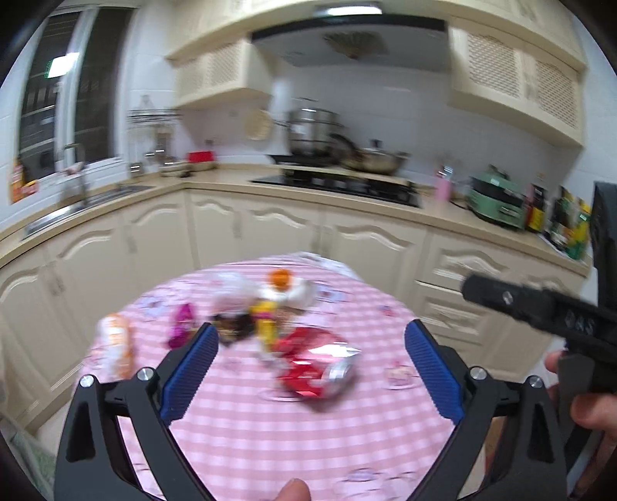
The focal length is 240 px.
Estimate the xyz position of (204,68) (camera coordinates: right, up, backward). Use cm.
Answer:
(-70.6, 125.8, -107.5)

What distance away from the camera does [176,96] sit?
124.7cm

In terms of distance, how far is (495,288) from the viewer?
10.4 centimetres

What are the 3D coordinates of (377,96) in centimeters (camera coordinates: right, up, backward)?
(37.3, 89.9, -106.3)

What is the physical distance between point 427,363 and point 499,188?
0.940m

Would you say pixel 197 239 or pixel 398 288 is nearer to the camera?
pixel 398 288

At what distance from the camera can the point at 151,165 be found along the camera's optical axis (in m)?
1.356

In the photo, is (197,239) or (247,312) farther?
(197,239)

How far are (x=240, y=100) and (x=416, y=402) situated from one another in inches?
72.57

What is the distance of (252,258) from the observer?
113.5 centimetres

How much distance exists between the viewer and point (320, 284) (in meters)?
0.467

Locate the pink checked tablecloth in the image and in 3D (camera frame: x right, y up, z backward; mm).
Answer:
[278,432], at (-34, -185, -201)

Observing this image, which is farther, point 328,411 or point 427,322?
point 427,322

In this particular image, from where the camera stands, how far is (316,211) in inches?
35.20

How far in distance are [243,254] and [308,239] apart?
0.377 m

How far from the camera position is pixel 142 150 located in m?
1.245

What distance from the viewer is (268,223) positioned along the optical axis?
1009 mm

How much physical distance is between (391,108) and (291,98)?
633 mm
